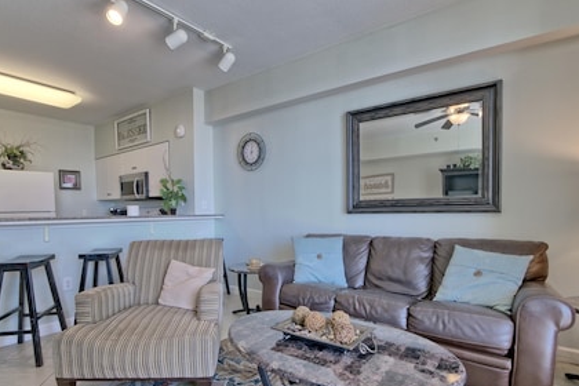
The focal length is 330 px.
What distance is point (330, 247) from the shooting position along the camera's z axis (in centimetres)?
295

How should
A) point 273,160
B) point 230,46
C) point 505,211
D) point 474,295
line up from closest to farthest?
point 474,295, point 505,211, point 230,46, point 273,160

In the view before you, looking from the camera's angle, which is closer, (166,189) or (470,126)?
(470,126)

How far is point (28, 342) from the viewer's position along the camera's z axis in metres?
2.58

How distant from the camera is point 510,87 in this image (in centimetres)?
266

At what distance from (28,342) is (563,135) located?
4.41 meters

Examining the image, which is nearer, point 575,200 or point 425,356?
point 425,356

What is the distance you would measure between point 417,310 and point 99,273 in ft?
9.59

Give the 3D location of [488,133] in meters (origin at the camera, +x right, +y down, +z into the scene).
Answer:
(1.50, -0.43, 2.68)

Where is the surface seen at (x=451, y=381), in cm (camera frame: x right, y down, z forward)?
(59, 70, 120)

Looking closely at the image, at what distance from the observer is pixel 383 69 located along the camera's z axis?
3012 millimetres

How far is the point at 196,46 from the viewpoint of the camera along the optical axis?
322 cm

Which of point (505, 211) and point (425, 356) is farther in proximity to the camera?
point (505, 211)

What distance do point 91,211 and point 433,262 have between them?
548cm

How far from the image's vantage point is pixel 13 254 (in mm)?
2668

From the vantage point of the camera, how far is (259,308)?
337cm

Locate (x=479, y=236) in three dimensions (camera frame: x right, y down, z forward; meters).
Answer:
(1.49, 0.37, 2.71)

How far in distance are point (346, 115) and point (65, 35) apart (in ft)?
8.47

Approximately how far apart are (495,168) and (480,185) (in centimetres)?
15

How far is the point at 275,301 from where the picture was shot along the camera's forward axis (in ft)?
8.99

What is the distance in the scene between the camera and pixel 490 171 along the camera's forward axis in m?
2.66

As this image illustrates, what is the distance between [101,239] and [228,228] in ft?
5.04

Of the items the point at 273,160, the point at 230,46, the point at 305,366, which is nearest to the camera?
the point at 305,366
